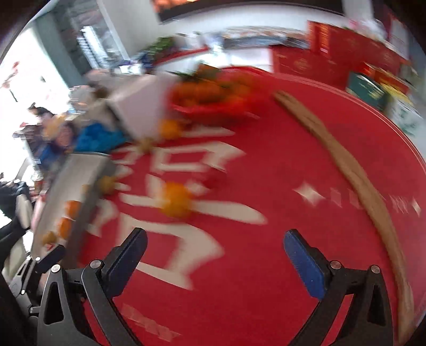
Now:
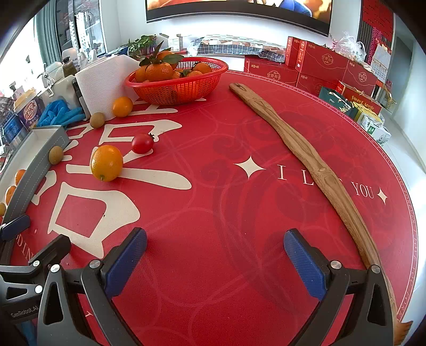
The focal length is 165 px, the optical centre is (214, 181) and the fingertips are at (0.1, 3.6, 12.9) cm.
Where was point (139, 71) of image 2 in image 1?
[182, 93]
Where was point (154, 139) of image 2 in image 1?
[215, 167]
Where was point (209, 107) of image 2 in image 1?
[259, 125]
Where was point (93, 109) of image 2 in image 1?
[138, 133]
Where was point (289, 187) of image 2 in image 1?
[341, 211]
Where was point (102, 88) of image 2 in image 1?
[145, 113]
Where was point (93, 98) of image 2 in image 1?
[135, 122]
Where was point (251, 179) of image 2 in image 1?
[310, 206]
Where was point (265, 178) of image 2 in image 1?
[321, 203]
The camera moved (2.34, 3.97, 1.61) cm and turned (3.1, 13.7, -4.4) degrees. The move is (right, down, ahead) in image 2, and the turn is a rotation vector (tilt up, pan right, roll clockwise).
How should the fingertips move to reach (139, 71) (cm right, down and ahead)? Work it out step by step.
In image 1: (182, 93)
Lens distortion: too large to triangulate
Depth ~ 20.5 cm
Right of the camera ~ -12.3 cm
Down from the camera ~ -18.0 cm
From the fingertips = (right, down, depth) - fingertips = (-12.3, -18.0, 20.5) - (0.1, 3.6, 12.9) = (-12.4, -21.6, 7.6) cm
Would closing now pinch that exact spot? no
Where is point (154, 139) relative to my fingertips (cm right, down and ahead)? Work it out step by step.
In image 1: (215, 167)
Lens distortion: too large to triangulate
Depth ~ 17.5 cm
Right of the camera ~ -6.9 cm
Down from the camera ~ -4.8 cm
From the fingertips = (right, down, depth) - fingertips = (-6.9, -4.8, 17.5) - (0.1, 3.6, 12.9) = (-7.0, -8.4, 4.6) cm
Would closing now pinch that exact spot? no
